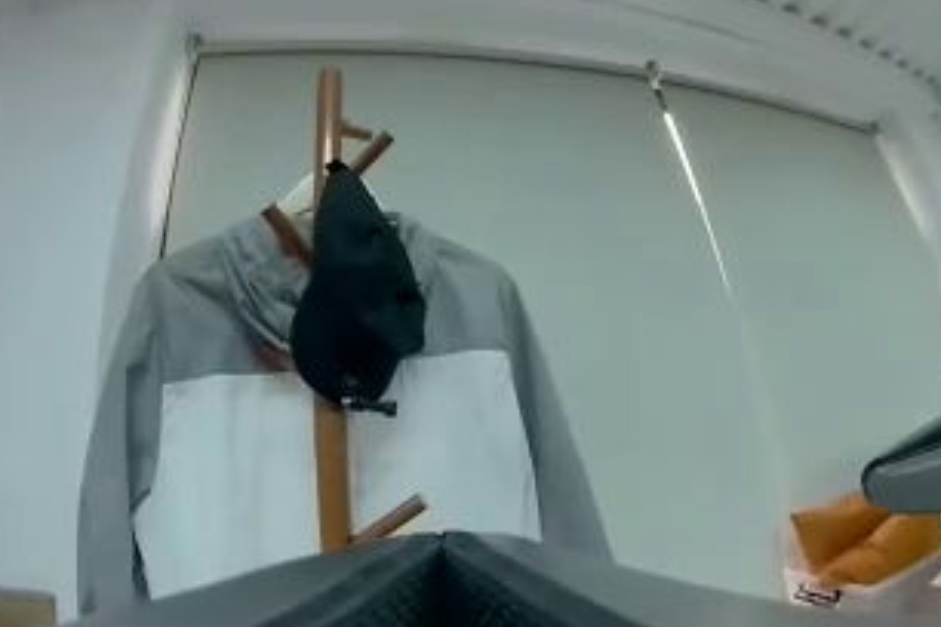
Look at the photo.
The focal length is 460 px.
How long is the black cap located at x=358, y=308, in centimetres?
18.9 cm
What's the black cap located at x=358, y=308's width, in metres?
0.118 m
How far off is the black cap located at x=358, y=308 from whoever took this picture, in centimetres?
42.9 cm
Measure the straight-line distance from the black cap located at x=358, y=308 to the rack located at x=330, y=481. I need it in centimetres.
16.9 cm
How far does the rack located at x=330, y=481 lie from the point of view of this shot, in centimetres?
42.6 cm
